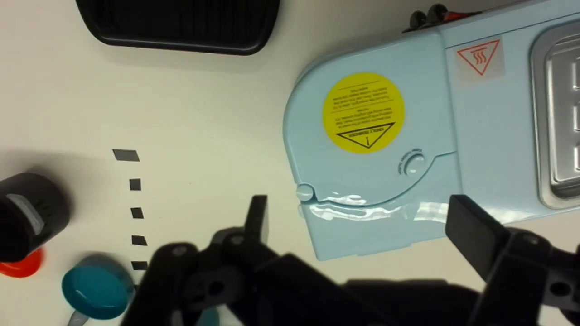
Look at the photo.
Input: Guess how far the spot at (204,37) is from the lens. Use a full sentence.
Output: From the lens, the spot at (204,37) is about 17.4 inches away.
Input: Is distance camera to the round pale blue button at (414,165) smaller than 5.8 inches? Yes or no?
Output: No.
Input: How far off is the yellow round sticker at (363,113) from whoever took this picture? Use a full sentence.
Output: The picture puts the yellow round sticker at (363,113) at a depth of 10.3 inches.
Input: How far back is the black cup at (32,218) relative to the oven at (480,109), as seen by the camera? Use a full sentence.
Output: The additional distance from the camera to the black cup at (32,218), beyond the oven at (480,109), is 7.8 inches.
